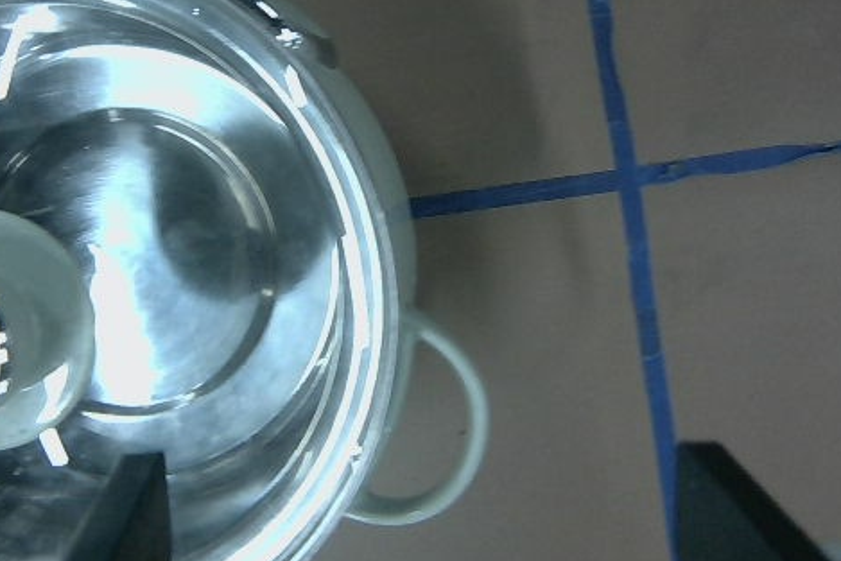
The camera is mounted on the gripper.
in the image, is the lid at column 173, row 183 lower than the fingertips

no

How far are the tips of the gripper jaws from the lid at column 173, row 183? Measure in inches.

8.7

